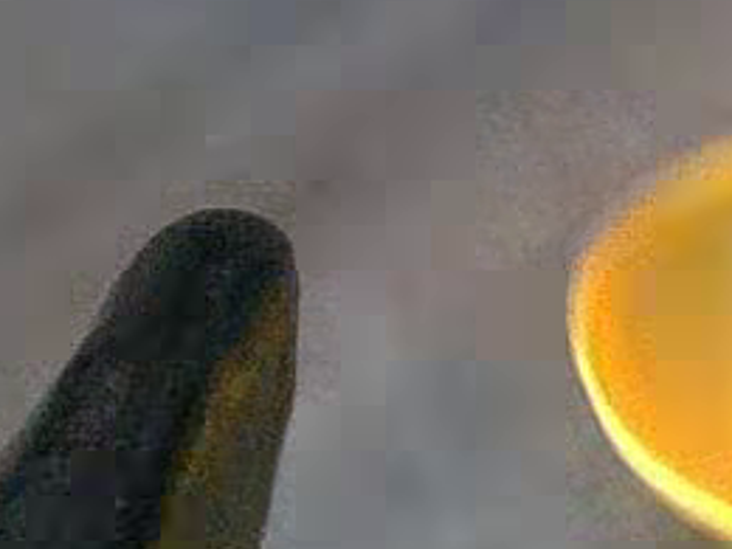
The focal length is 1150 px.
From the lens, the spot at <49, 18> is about 26.3 centimeters away.
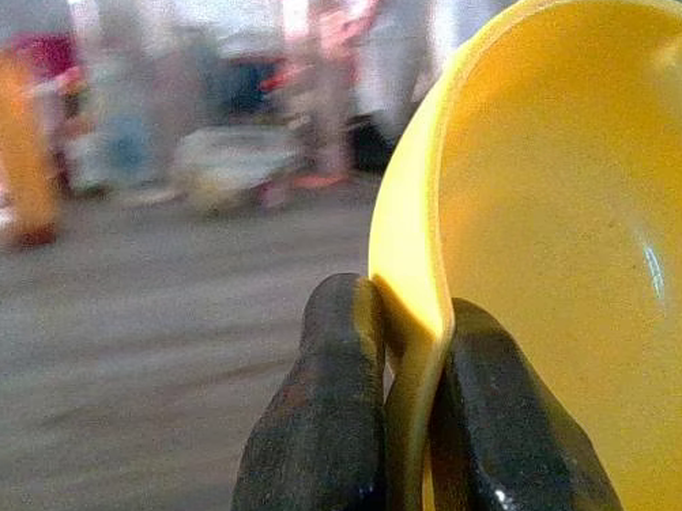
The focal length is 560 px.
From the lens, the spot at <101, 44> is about 52.9 centimeters away.
